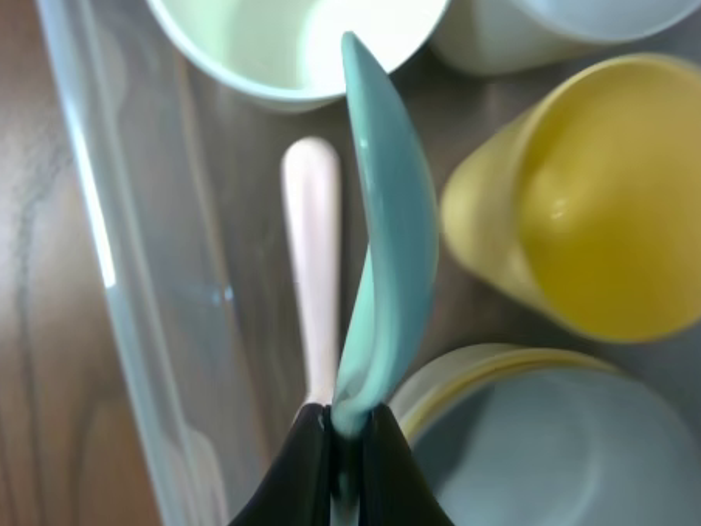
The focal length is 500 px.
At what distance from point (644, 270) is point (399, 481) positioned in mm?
123

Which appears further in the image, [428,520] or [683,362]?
[683,362]

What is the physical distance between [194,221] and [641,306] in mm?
165

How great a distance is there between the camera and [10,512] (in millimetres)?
211

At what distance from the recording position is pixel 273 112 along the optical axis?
0.684ft

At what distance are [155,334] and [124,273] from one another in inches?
1.12

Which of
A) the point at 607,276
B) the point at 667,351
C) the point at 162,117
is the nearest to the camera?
the point at 607,276

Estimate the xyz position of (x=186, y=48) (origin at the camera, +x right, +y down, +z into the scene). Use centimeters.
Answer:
(-3.9, -5.1, 11.9)

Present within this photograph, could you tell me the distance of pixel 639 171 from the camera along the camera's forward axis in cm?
15.8

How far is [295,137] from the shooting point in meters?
0.21

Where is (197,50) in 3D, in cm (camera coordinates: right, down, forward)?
(-3.7, -5.1, 11.9)

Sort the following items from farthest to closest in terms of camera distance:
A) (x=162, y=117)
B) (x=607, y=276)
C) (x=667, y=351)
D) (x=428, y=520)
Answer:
1. (x=667, y=351)
2. (x=162, y=117)
3. (x=607, y=276)
4. (x=428, y=520)

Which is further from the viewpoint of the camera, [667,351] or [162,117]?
[667,351]

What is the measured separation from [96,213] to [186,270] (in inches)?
1.68

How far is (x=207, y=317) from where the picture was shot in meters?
0.21

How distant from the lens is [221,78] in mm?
121

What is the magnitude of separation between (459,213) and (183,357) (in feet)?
0.43

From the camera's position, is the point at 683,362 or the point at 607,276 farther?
the point at 683,362

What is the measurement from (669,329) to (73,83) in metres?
0.23

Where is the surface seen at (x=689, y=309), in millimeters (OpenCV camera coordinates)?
(95, 13, 142)

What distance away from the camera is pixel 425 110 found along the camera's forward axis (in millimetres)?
216

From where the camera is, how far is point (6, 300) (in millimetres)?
201

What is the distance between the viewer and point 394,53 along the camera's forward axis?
0.12 metres
